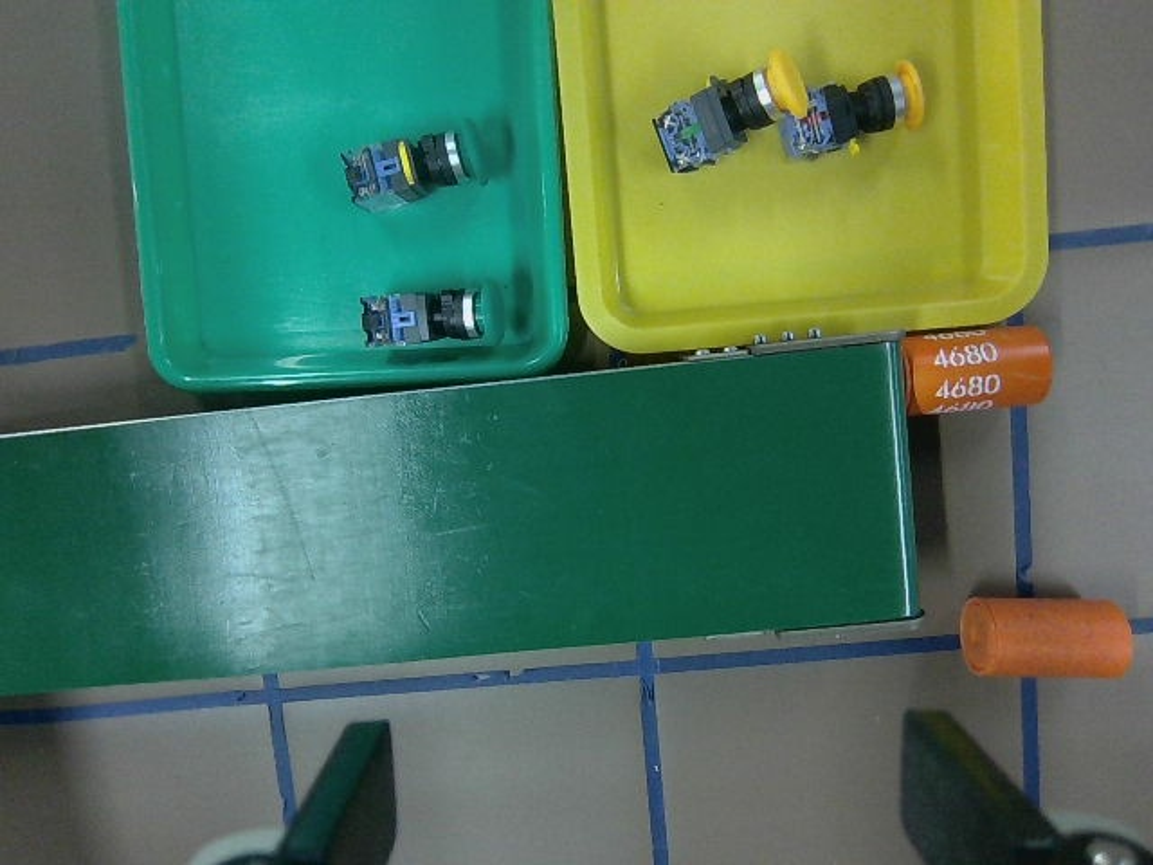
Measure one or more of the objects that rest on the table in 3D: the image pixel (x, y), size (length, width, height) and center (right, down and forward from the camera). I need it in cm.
- orange cylindrical battery: [998, 637], [9.1, 4.1, 3.9], [27.5, 11.9, 49.8] cm

